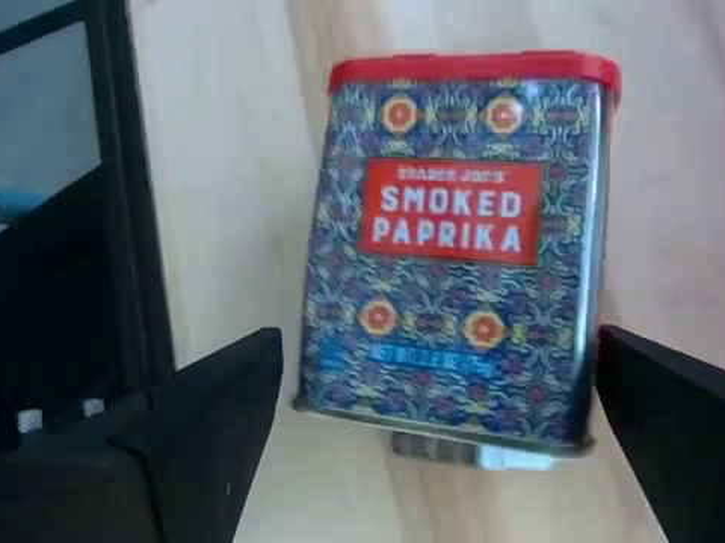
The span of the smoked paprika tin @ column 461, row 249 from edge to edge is 6 centimetres.
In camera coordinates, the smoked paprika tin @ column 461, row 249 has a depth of 10 centimetres.
